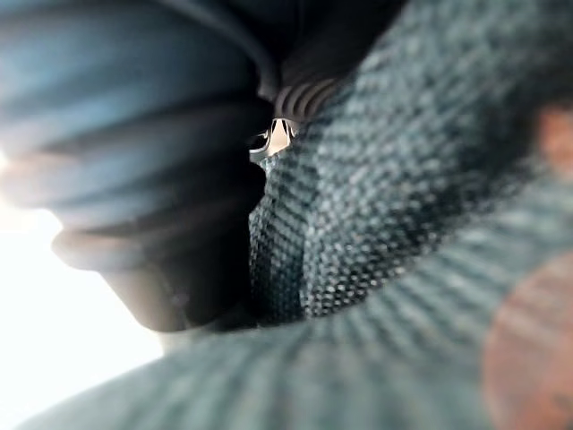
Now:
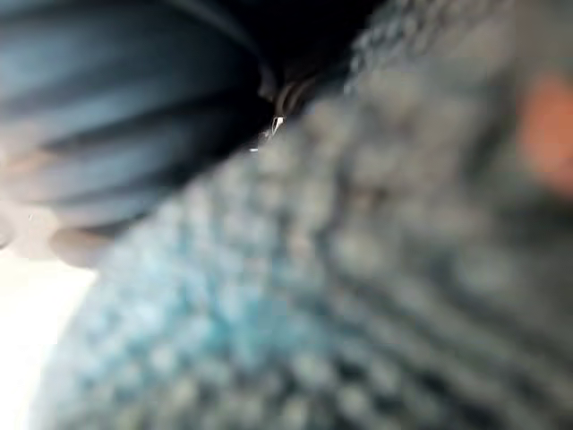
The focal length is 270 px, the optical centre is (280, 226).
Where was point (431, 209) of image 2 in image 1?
out of view
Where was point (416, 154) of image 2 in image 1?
out of view
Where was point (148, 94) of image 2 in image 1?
on the gripper
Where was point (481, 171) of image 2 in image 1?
out of view
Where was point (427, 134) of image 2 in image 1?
out of view
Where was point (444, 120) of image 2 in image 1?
out of view
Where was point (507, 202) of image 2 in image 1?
out of view
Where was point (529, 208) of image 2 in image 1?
out of view
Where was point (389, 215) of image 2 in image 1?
out of view
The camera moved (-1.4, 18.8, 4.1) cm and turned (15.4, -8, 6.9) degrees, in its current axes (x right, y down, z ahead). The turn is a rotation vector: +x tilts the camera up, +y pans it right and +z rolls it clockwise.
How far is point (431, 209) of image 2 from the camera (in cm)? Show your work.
Match in image 1: out of view, so can't triangulate
Estimated depth ≈ 3.1 cm
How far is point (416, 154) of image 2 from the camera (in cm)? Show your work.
Match in image 1: out of view, so can't triangulate
Estimated depth ≈ 3.2 cm
